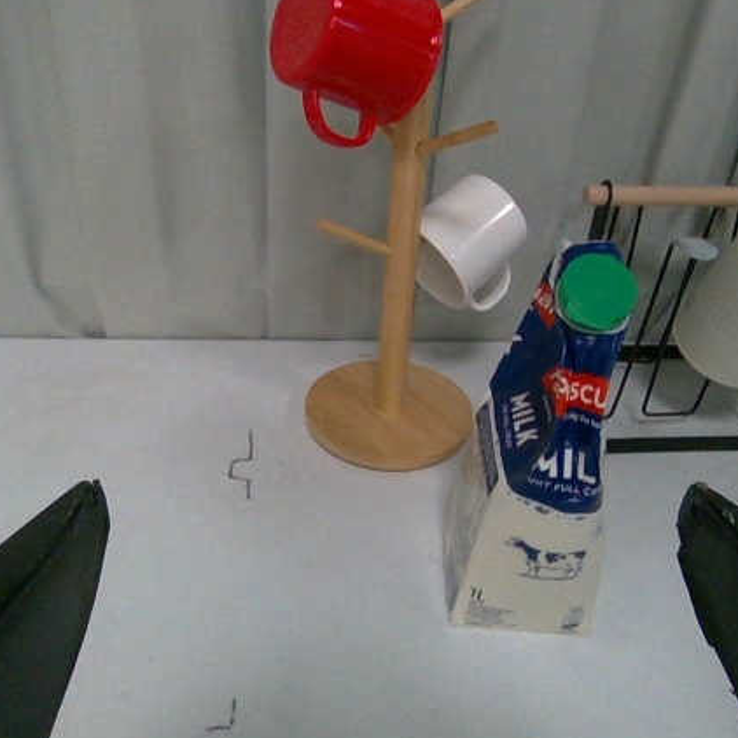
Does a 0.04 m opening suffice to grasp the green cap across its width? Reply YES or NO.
YES
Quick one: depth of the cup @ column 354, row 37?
From where the picture was taken, the cup @ column 354, row 37 is about 0.343 m away.
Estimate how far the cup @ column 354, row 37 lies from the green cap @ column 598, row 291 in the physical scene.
distance from the green cap @ column 598, row 291 to the cup @ column 354, row 37 is roughly 0.173 m
